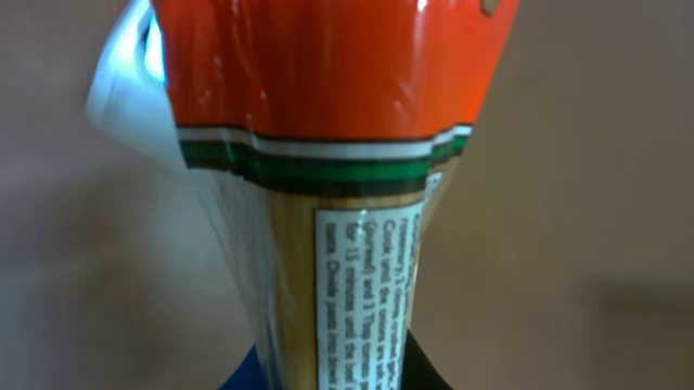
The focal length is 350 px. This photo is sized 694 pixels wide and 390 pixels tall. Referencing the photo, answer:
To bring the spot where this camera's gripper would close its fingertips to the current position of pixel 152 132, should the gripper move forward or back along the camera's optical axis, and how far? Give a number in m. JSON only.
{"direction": "forward", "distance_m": 0.148}

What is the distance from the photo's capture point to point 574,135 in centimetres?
32.6

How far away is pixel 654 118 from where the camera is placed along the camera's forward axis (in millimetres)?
284

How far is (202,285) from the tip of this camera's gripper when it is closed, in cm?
21.1

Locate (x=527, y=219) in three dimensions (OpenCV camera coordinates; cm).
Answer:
(21.9, 3.1, 41.8)

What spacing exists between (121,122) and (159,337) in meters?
0.153

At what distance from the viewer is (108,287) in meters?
0.235

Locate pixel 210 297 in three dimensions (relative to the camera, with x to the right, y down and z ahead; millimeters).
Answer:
(-104, 81, 274)

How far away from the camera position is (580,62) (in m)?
0.265

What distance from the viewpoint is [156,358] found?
0.246 metres

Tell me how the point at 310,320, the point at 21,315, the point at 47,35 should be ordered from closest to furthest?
the point at 310,320
the point at 21,315
the point at 47,35

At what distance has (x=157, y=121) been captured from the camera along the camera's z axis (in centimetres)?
23.8

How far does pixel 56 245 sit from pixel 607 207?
50.1 cm

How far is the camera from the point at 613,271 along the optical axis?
43.3 cm

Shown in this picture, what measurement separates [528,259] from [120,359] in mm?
421

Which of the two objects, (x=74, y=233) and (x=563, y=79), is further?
(x=563, y=79)

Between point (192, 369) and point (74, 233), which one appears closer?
point (74, 233)

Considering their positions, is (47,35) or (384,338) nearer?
(384,338)

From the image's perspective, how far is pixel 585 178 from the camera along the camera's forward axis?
0.364 metres

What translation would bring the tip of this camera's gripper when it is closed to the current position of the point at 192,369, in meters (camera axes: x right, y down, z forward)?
(-0.112, 0.096, 0.163)

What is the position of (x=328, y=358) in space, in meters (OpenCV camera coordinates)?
(-0.003, 0.027, 0.057)

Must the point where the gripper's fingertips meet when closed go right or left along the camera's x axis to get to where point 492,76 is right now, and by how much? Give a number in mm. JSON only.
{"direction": "right", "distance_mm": 128}

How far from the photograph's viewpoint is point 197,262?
0.893 ft

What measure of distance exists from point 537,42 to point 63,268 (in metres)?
0.365

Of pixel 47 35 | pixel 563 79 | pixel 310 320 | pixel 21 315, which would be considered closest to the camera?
pixel 310 320

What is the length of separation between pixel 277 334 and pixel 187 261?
235 mm

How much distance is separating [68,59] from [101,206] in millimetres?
105
